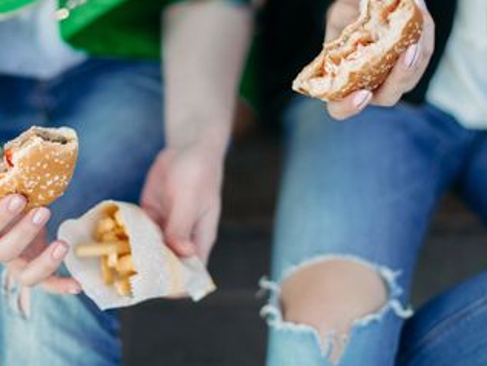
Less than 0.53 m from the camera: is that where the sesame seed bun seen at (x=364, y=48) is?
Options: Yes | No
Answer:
No
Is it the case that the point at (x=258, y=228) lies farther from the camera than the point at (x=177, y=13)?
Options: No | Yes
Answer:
Yes
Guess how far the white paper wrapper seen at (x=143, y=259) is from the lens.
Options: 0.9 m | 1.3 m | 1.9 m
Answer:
1.3 m
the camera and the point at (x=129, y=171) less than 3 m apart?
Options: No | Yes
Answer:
Yes
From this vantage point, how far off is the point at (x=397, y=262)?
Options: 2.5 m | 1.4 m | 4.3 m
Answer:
1.4 m
